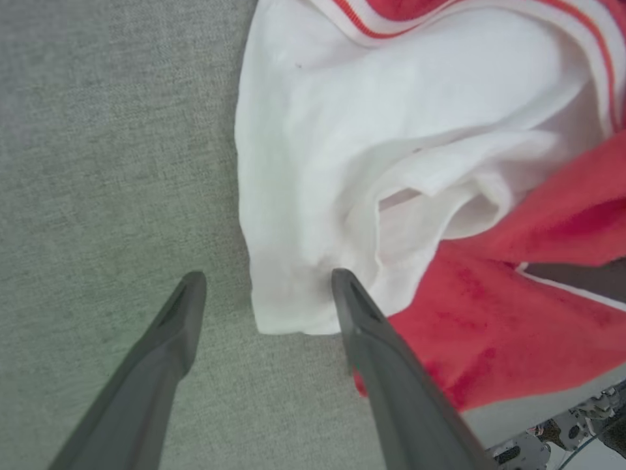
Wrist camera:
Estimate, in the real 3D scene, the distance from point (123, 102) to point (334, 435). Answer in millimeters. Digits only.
178
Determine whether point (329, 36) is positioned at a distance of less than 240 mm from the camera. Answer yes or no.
yes
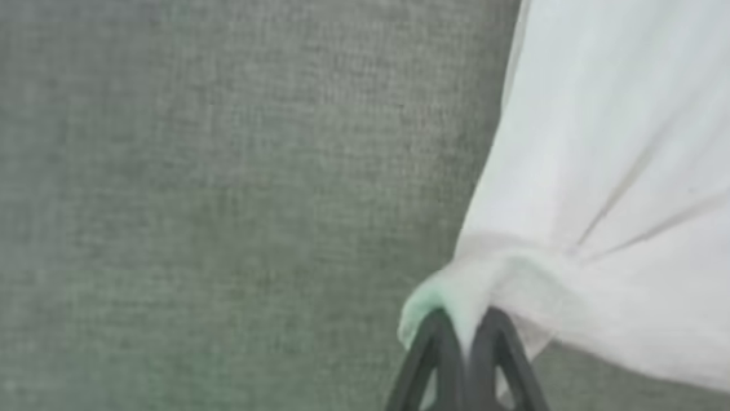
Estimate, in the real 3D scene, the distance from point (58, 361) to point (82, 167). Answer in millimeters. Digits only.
41
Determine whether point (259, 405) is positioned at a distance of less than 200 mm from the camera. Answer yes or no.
yes
